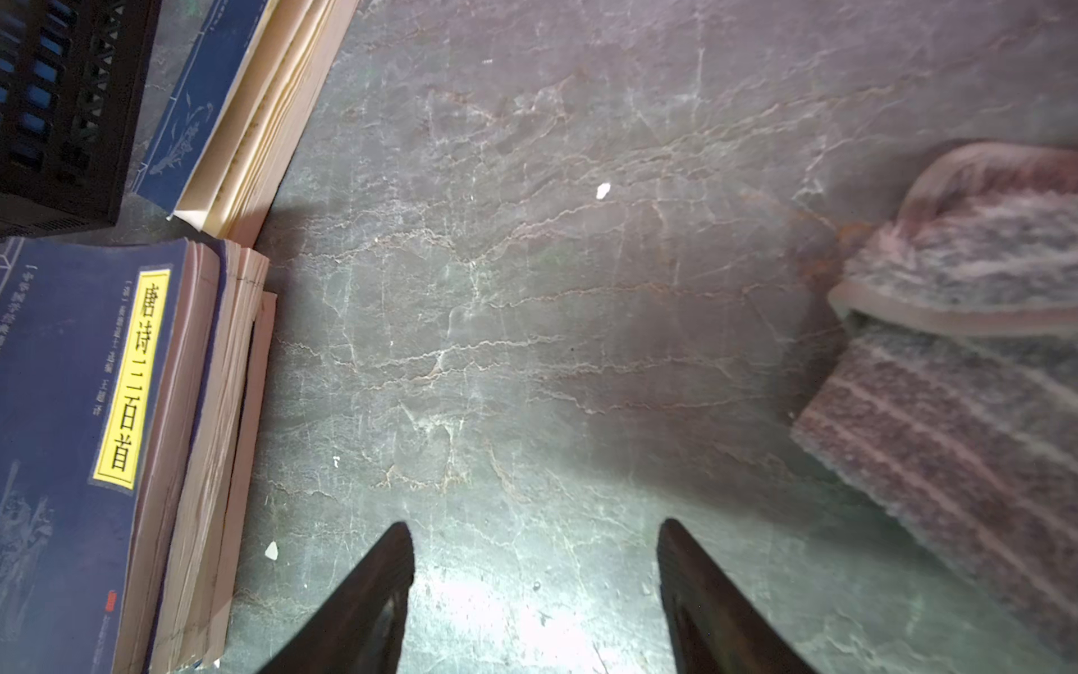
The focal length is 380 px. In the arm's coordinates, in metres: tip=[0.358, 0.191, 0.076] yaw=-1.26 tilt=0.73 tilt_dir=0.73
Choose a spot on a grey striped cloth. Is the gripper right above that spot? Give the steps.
Grey striped cloth: at (963, 361)
Going straight down, the gripper lands at: (587, 497)
Error right in the picture ≈ 0.110 m
Error up in the picture ≈ 0.045 m
Picture right, in the arm's axes = (cos(yaw), sin(yaw)) = (cos(-1.26), sin(-1.26)) = (0.306, -0.952)
Picture up, in the arm's axes = (-sin(yaw), cos(yaw)) = (0.952, 0.306)
Move = error right × picture right + error up × picture up = 0.110 × (0.306, -0.952) + 0.045 × (0.952, 0.306) = (0.076, -0.091) m
Goal = tip + move = (0.358, 0.191) + (0.076, -0.091) = (0.434, 0.100) m
Distance to move = √(0.076² + (-0.091)²) = 0.119 m
Lined up (within 0.02 m)? 0.119 ≥ 0.02, so no
